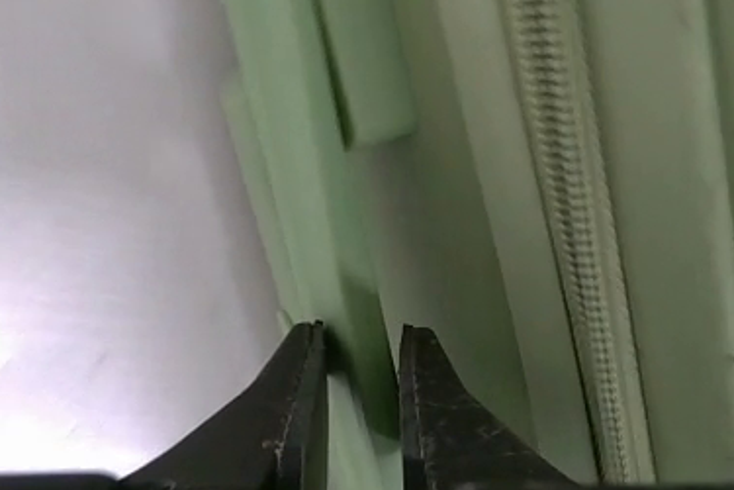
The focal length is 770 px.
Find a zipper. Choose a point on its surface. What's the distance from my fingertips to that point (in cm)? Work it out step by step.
Where the fingertips would meet: at (372, 341), depth ~ 14.9 cm
Zipper: at (543, 0), depth ~ 11.2 cm
Forward = object depth - fingertip depth = 11.2 - 14.9 = -3.7 cm
Right of the fingertips ~ 2.6 cm
Down from the fingertips ~ -5.4 cm
Total distance = sqrt(forward**2 + right**2 + down**2) = sqrt((-3.7)**2 + 2.6**2 + (-5.4)**2) = 7.0 cm
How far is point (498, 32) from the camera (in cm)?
12.0
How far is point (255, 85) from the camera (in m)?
0.136
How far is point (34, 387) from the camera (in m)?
0.188
